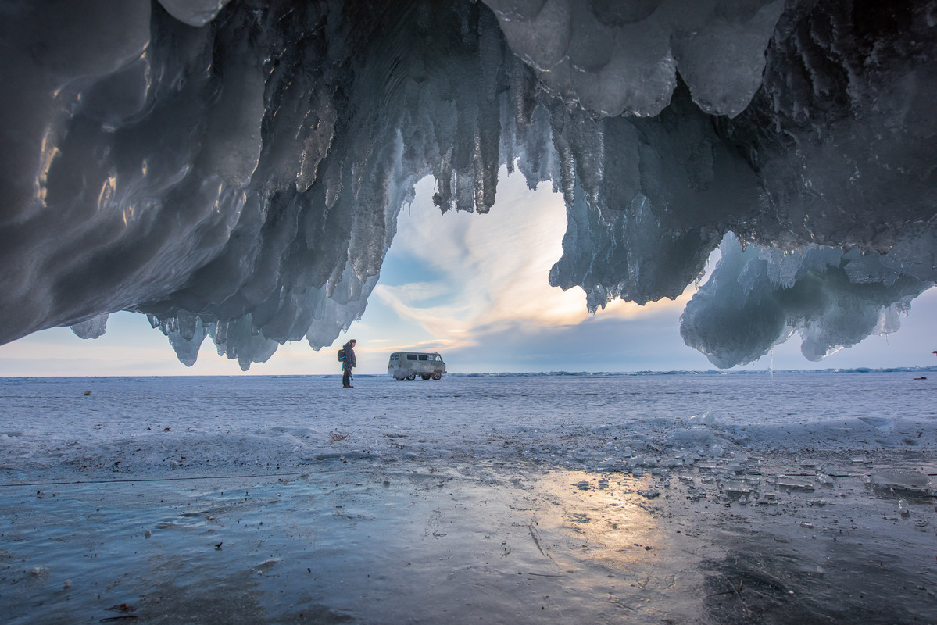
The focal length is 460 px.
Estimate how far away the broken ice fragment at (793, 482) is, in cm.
345.9
